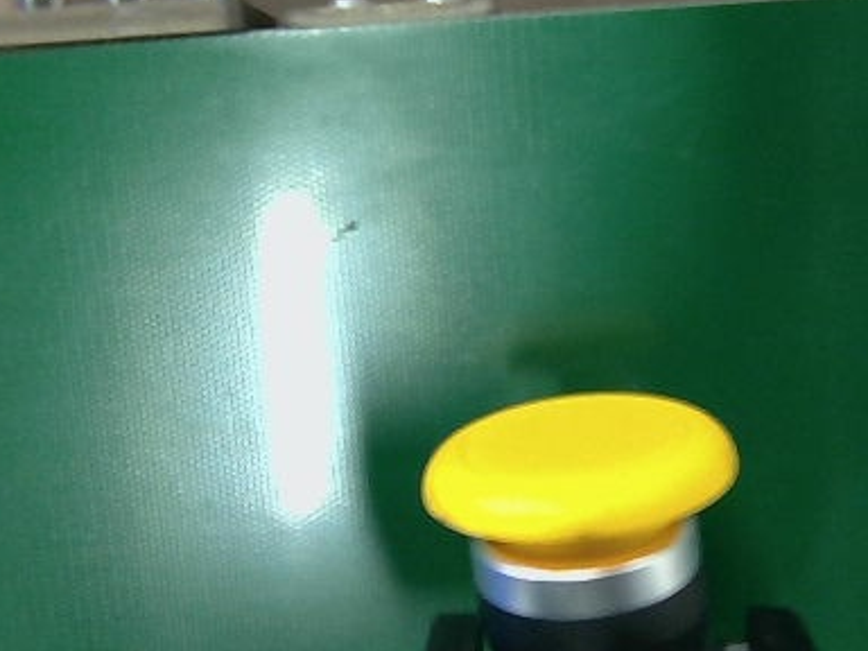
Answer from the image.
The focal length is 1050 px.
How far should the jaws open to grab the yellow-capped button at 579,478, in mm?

Best guess: 41 mm.

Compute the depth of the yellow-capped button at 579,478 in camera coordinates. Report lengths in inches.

Around 5.2 in.

